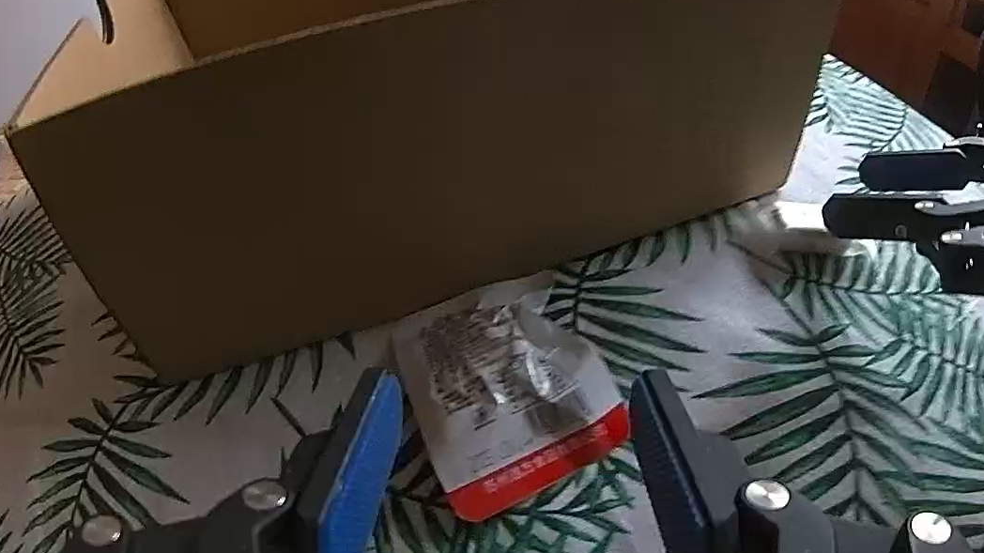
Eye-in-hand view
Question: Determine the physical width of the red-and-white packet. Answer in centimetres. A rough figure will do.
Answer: Around 6 centimeters.

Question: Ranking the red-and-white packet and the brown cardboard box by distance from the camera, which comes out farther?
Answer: The red-and-white packet.

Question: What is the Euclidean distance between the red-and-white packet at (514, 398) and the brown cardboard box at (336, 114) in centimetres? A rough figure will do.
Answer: Around 10 centimeters.

